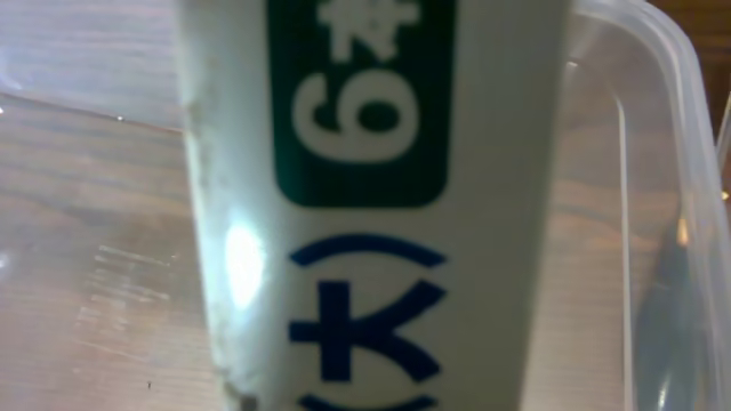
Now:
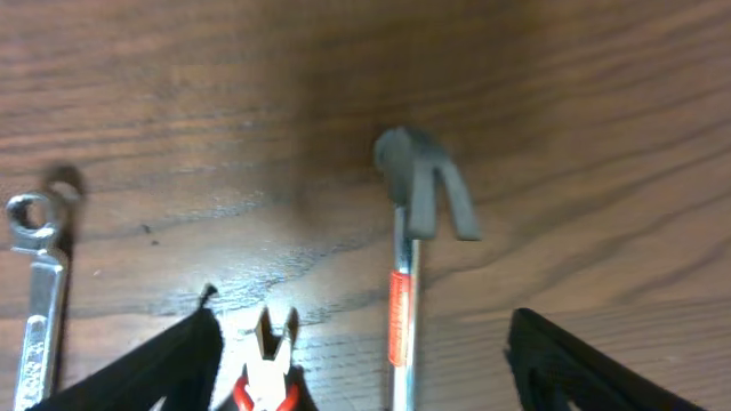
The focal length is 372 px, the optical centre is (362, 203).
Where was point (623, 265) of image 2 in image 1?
out of view
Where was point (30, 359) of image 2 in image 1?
out of view
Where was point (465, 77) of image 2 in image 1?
out of view
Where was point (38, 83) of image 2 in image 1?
out of view
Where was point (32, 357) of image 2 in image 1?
out of view
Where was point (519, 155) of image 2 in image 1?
out of view
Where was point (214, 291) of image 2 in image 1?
out of view
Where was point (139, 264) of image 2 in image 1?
out of view
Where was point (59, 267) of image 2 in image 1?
out of view
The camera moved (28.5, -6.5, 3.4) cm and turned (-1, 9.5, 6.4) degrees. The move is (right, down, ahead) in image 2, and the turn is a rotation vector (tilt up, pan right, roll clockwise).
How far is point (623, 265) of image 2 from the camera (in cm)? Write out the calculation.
Same point in image 1: out of view, so can't triangulate
Estimated depth ≈ 15.0 cm
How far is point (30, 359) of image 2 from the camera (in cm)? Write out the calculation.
Same point in image 1: out of view, so can't triangulate
Estimated depth ≈ 14.3 cm
